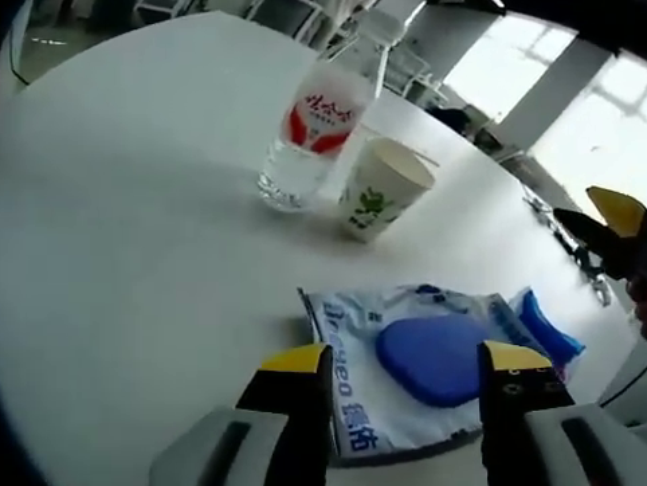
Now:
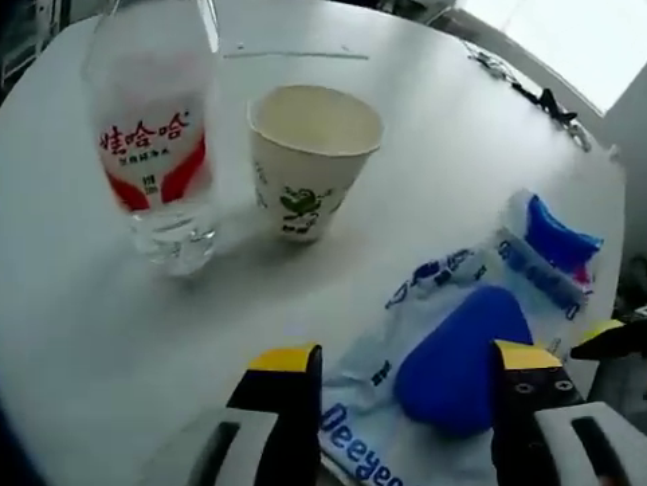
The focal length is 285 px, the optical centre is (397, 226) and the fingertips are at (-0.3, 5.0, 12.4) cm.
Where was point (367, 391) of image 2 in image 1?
[362, 319]
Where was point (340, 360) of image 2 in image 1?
[353, 289]
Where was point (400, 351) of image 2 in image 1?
[392, 316]
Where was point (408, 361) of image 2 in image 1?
[395, 324]
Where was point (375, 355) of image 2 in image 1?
[376, 305]
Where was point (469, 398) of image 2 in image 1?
[434, 377]
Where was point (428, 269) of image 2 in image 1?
[431, 288]
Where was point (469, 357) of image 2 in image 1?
[438, 347]
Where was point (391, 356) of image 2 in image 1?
[385, 315]
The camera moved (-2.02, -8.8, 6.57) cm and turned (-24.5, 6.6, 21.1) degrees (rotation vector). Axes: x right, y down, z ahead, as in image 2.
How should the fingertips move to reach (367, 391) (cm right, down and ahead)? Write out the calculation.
Same point in image 1: (362, 319)
Lens distortion: too large to triangulate
Depth ≈ 12.0 cm
Right of the camera ≈ -1.4 cm
Down from the camera ≈ 7.9 cm
From the fingertips = (right, down, depth) − fingertips = (-1.4, 7.9, 12.0) − (-0.3, 5.0, 12.4) = (-1.1, 2.9, -0.4) cm
Would closing now pinch that exact spot? no
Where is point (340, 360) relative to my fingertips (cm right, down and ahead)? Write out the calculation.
Same point in image 1: (353, 289)
Lens distortion: large, but it has little effect on this depth
With the camera's turn undone = (353, 289) rotated by (24.5, -6.6, -21.1) degrees = (323, 186)
Shift in y = 186 − 360 = -174 px
Pixels from centre = 186 − 226 = -40 px
Depth = (focal length × move down − pixels from centre × move ahead) / shift = (285 × (-8.8) − (-40) × 6.57) / (-174) = (-2508 − (-262.8)) / (-174) = -2245.2 / (-174) = 12.9 cm
Right of the camera ≈ -2.8 cm
Down from the camera ≈ 6.7 cm
From the fingertips = (right, down, depth) − fingertips = (-2.8, 6.7, 12.9) − (-0.3, 5.0, 12.4) = (-2.5, 1.7, 0.5) cm
Would closing now pinch that exact spot? maybe
